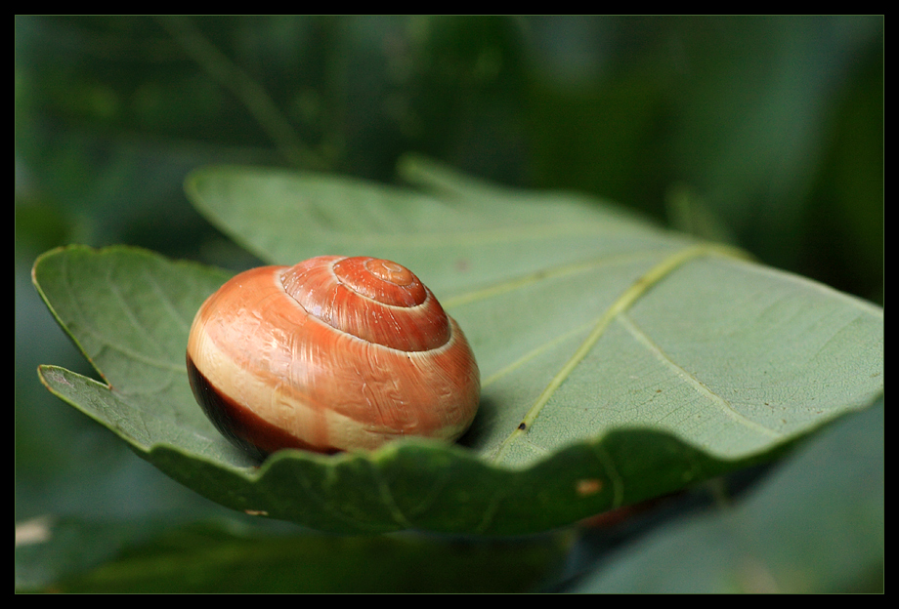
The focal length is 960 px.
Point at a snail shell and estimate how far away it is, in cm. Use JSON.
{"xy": [330, 358], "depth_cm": 6.7}
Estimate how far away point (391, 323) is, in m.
0.070
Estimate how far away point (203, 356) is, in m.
0.069
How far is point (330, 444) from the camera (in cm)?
6.6
